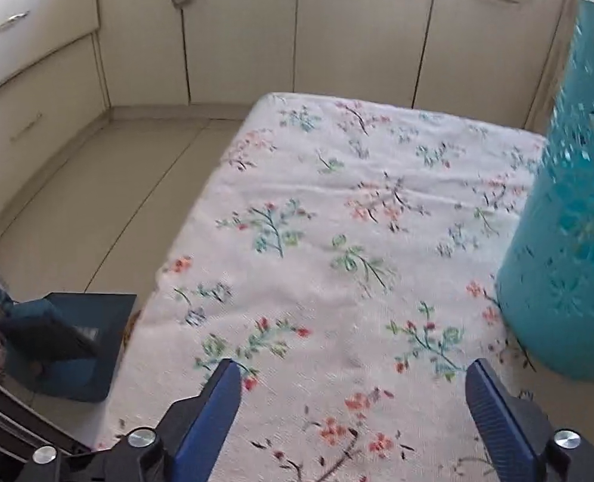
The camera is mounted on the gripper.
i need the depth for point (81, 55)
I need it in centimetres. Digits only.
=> 99.3
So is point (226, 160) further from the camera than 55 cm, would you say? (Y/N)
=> N
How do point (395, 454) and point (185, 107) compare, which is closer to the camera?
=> point (395, 454)
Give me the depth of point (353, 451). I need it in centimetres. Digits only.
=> 12.3
